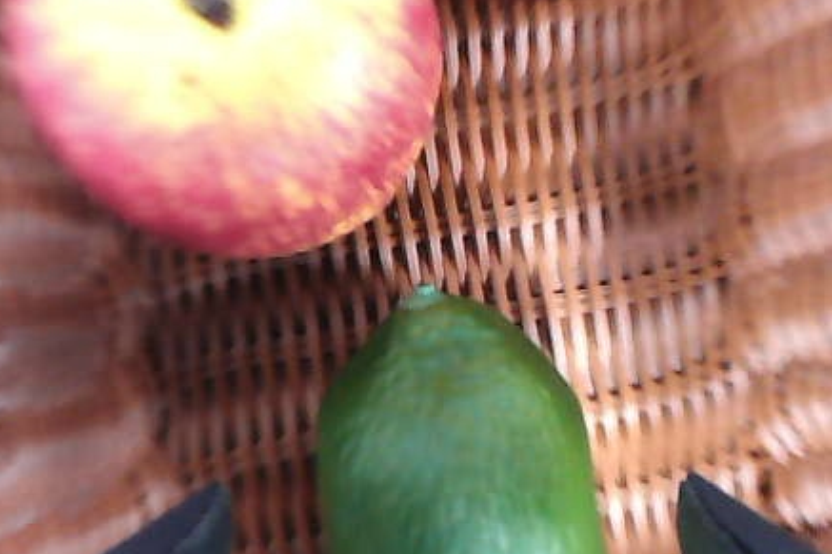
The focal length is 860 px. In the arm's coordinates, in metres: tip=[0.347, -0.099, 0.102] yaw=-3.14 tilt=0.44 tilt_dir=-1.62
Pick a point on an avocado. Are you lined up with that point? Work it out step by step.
Avocado: pixel (454, 465)
Spot straight below the gripper: (461, 488)
Offset right in the picture ≈ -0.002 m
Offset up in the picture ≈ 0.003 m
Picture right, in the arm's axes = (cos(yaw), sin(yaw)) = (cos(-3.14), sin(-3.14)) = (-1.000, -0.002)
Picture up, in the arm's axes = (-sin(yaw), cos(yaw)) = (0.002, -1.000)
Move = offset right × picture right + offset up × picture up = -0.002 × (-1.000, -0.002) + 0.003 × (0.002, -1.000) = (0.002, -0.003) m
New position = tip + move = (0.347, -0.099) + (0.002, -0.003) = (0.349, -0.102) m
Length of the move = √(0.002² + (-0.003)²) = 0.004 m
Lined up (within 0.02 m)? 0.004 < 0.02, so yes
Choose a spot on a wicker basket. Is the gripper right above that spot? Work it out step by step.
Wicker basket: pixel (724, 166)
Spot straight below the gripper: (461, 488)
Offset right in the picture ≈ 0.061 m
Offset up in the picture ≈ 0.065 m
Picture right, in the arm's axes = (cos(yaw), sin(yaw)) = (cos(-3.14), sin(-3.14)) = (-1.000, -0.002)
Picture up, in the arm's axes = (-sin(yaw), cos(yaw)) = (0.002, -1.000)
Move = offset right × picture right + offset up × picture up = 0.061 × (-1.000, -0.002) + 0.065 × (0.002, -1.000) = (-0.061, -0.065) m
New position = tip + move = (0.347, -0.099) + (-0.061, -0.065) = (0.286, -0.164) m
Length of the move = √((-0.061)² + (-0.065)²) = 0.089 m
Lined up (within 0.02 m)? 0.089 ≥ 0.02, so no
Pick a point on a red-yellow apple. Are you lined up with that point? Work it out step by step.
Red-yellow apple: pixel (221, 23)
Spot straight below the gripper: (461, 488)
Offset right in the picture ≈ -0.036 m
Offset up in the picture ≈ 0.070 m
Picture right, in the arm's axes = (cos(yaw), sin(yaw)) = (cos(-3.14), sin(-3.14)) = (-1.000, -0.002)
Picture up, in the arm's axes = (-sin(yaw), cos(yaw)) = (0.002, -1.000)
Move = offset right × picture right + offset up × picture up = -0.036 × (-1.000, -0.002) + 0.070 × (0.002, -1.000) = (0.036, -0.070) m
New position = tip + move = (0.347, -0.099) + (0.036, -0.070) = (0.383, -0.169) m
Length of the move = √(0.036² + (-0.070)²) = 0.079 m
Lined up (within 0.02 m)? 0.079 ≥ 0.02, so no
